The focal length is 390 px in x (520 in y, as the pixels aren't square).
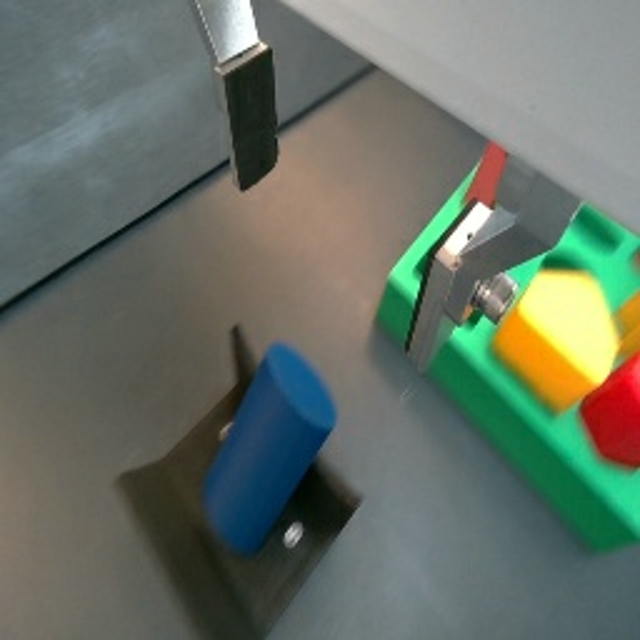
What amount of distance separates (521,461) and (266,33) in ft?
1.367

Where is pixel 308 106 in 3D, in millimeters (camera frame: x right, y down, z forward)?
(-5, -196, 476)

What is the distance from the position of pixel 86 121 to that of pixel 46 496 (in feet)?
0.789

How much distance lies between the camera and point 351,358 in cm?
35.1

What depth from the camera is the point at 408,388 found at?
346 mm

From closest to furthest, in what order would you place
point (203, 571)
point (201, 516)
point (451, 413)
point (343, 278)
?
point (203, 571), point (201, 516), point (451, 413), point (343, 278)

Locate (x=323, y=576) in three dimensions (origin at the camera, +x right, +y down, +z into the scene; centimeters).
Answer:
(0.8, 13.8, 27.9)

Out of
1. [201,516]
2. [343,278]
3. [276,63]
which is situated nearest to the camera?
[201,516]

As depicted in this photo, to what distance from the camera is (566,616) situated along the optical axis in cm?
28.6

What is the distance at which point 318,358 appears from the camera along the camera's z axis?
34.8 cm

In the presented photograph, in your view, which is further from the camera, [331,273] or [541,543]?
[331,273]

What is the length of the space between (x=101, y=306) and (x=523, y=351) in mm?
347

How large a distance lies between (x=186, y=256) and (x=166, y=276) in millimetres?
24

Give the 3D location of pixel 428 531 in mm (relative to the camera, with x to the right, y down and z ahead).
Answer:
(89, 122, 299)

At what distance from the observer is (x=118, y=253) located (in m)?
0.367

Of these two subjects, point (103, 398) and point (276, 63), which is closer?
point (103, 398)

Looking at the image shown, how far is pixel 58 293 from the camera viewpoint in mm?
343

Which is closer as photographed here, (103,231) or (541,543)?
(541,543)

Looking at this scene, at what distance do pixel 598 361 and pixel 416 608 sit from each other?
0.179 metres

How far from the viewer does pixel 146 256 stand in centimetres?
36.9

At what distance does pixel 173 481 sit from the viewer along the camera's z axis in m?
0.286

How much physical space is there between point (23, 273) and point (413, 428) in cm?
34.9

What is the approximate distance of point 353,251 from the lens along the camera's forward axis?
0.400 m
